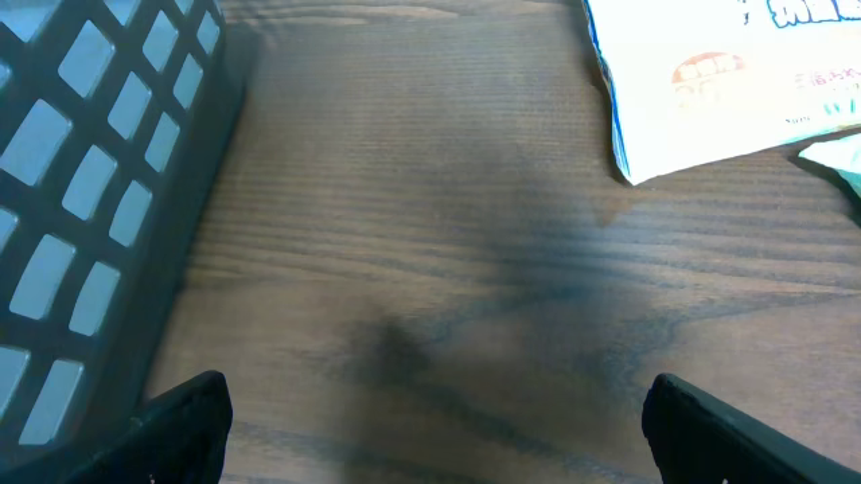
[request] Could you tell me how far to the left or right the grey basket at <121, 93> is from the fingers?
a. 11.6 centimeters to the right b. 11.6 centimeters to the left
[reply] b.
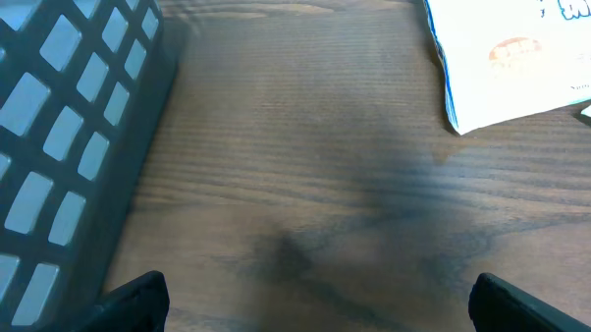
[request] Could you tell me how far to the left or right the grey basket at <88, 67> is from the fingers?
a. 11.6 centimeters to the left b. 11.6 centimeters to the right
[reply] a.
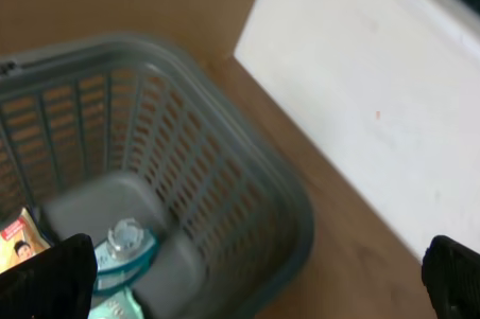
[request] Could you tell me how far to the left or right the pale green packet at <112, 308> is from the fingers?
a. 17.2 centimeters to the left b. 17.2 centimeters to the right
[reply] a.
